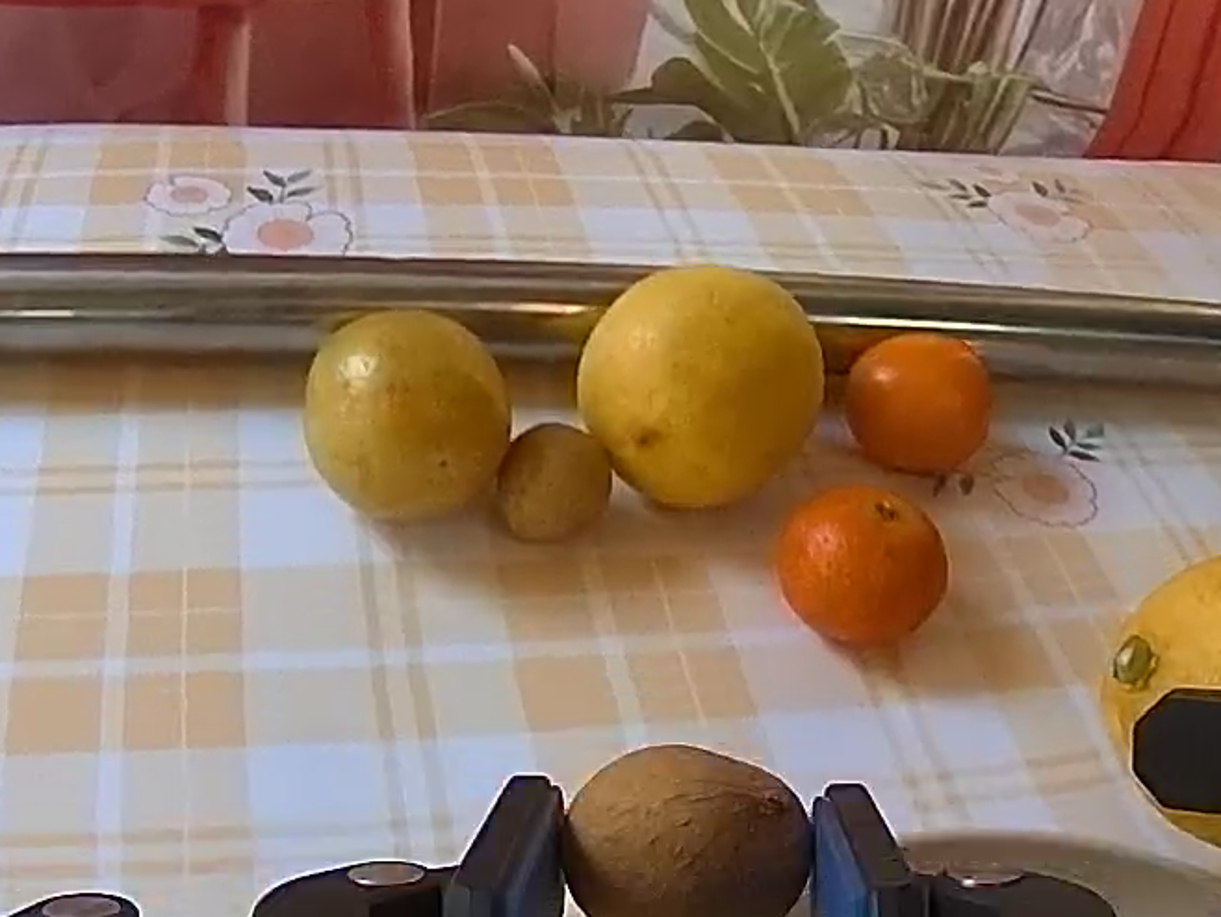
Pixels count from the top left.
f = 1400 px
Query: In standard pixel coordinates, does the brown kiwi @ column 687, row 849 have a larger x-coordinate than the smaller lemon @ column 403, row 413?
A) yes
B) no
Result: A) yes
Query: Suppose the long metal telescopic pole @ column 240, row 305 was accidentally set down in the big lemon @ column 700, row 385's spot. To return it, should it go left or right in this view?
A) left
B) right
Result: A) left
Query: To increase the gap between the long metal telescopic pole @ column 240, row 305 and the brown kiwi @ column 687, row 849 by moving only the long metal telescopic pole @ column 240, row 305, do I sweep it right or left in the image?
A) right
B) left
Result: B) left
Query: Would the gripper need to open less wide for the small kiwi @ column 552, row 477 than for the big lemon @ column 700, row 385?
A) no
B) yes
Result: B) yes
